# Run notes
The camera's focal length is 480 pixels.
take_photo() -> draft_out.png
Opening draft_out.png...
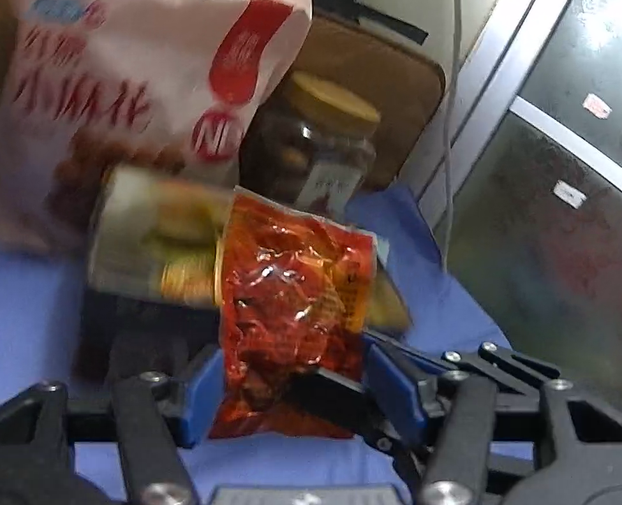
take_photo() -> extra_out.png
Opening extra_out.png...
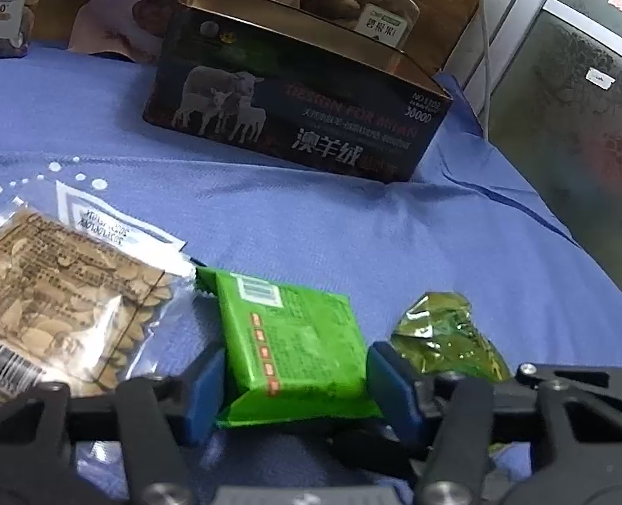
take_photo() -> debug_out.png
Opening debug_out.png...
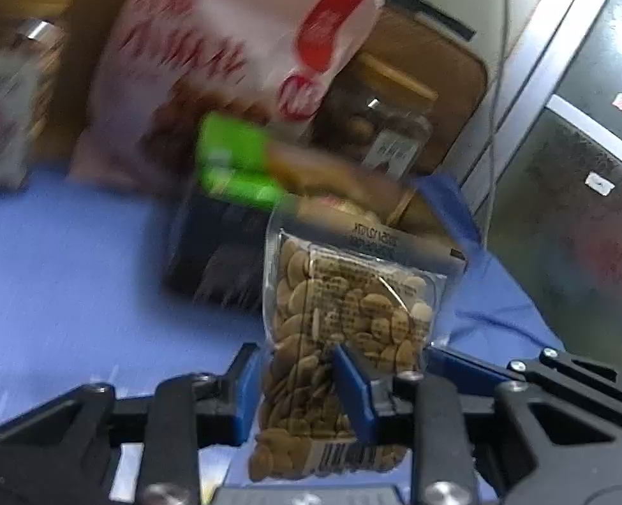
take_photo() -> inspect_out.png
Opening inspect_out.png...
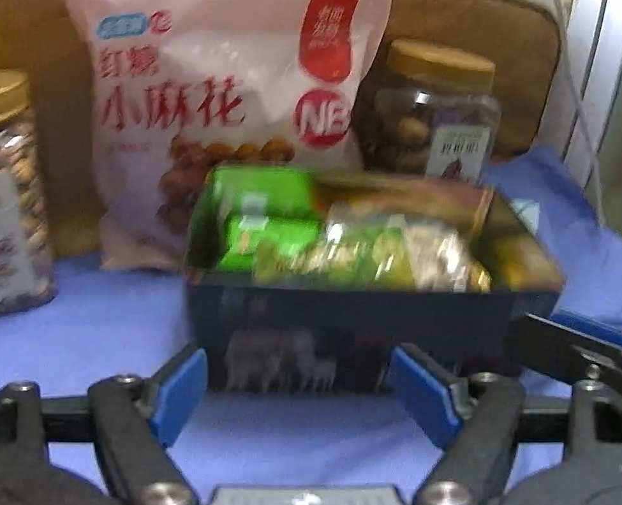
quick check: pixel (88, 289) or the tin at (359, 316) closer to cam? The tin at (359, 316).
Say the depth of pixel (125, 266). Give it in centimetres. 35 cm.
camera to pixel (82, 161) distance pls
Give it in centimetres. 34 cm.
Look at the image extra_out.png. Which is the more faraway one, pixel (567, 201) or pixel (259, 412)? Pixel (567, 201).
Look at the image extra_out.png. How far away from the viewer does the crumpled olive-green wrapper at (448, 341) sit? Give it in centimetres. 22 cm.
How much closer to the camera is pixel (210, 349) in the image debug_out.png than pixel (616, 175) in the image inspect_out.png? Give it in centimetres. 23 cm.
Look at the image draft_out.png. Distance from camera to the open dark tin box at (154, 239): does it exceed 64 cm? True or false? False.
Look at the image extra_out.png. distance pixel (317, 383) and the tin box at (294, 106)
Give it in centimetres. 21 cm.
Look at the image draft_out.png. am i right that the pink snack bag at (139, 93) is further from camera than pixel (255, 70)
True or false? False.
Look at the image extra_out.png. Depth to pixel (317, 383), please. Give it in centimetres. 15 cm.
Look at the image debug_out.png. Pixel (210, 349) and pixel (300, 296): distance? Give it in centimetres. 13 cm.
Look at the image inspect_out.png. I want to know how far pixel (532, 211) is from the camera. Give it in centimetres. 45 cm.
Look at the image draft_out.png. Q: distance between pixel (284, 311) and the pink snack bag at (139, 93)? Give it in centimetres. 21 cm.
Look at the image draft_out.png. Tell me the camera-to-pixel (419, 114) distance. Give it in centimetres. 61 cm.
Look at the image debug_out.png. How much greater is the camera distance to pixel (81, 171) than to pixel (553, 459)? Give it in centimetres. 30 cm.
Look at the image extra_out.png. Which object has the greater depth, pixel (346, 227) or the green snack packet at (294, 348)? Pixel (346, 227).
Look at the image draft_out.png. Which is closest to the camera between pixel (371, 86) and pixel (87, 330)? Pixel (87, 330).
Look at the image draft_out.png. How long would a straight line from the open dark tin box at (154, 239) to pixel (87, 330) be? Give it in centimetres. 7 cm.
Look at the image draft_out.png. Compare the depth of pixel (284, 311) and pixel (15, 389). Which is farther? Pixel (15, 389).
